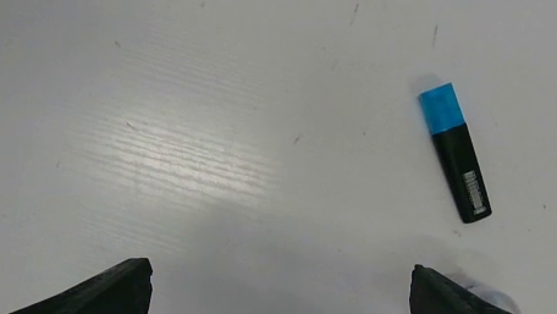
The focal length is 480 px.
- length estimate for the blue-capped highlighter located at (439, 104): 103 mm
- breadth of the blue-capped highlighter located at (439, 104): 25 mm
